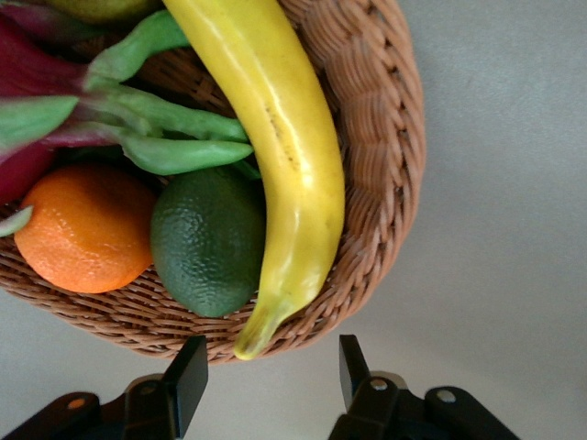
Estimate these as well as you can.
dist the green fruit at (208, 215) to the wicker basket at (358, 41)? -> 9.8 centimeters
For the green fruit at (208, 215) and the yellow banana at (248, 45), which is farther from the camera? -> the green fruit
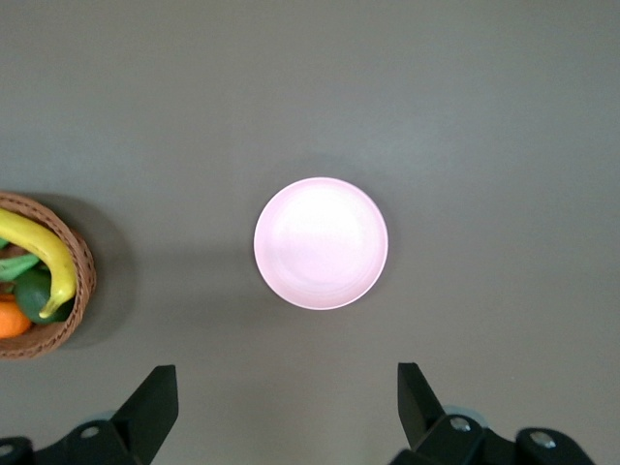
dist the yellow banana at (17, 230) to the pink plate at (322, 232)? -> 43.8 centimeters
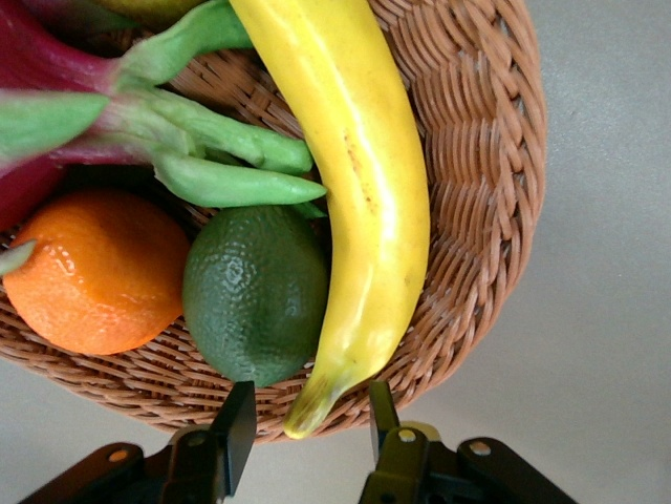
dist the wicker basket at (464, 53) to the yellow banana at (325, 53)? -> 4.5 centimeters
